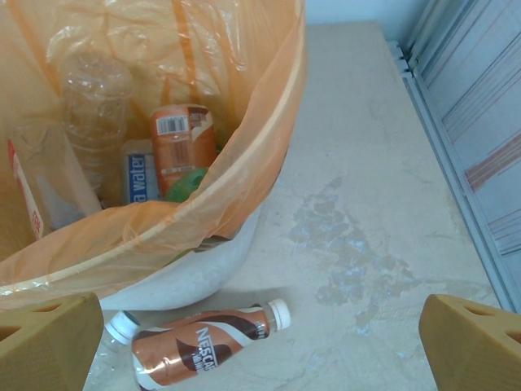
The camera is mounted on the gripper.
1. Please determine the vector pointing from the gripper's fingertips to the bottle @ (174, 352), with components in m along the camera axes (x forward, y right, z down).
(0.211, -0.081, 0.118)
